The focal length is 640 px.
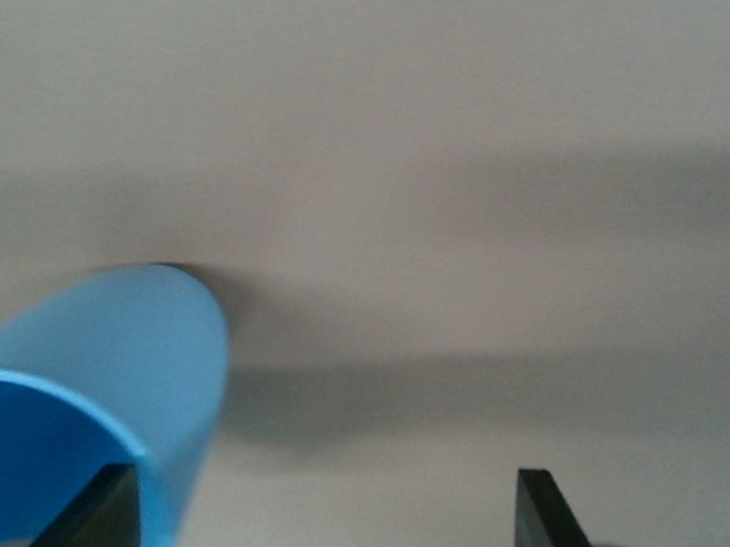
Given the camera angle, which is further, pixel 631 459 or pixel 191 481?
pixel 631 459

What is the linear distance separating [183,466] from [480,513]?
0.155 metres

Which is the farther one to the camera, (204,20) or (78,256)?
(78,256)

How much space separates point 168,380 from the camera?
172 millimetres

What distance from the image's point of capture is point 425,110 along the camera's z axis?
0.700 ft

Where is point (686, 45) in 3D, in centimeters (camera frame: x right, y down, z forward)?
(10.3, -7.3, 20.1)

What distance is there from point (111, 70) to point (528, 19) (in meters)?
0.139

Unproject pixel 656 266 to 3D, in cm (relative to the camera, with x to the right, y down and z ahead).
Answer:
(10.5, -0.3, 22.8)

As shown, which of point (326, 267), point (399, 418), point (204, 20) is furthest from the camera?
point (399, 418)

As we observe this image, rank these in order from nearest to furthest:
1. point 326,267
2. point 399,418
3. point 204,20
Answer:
1. point 204,20
2. point 326,267
3. point 399,418

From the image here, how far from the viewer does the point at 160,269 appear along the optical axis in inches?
9.25

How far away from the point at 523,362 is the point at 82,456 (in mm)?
158

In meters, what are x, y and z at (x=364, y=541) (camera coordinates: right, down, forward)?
(0.000, 0.116, 0.282)

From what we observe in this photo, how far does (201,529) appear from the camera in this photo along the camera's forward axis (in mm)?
285

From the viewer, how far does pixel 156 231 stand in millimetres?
235

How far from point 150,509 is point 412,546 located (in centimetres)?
15.8

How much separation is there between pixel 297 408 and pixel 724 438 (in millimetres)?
170

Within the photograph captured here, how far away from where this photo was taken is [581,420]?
25.3 centimetres

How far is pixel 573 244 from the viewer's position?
0.746 feet

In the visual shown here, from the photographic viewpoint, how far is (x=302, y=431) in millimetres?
263

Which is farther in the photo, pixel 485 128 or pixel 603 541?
pixel 603 541

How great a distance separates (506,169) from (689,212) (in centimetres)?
6.6

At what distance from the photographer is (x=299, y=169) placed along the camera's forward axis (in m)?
0.223
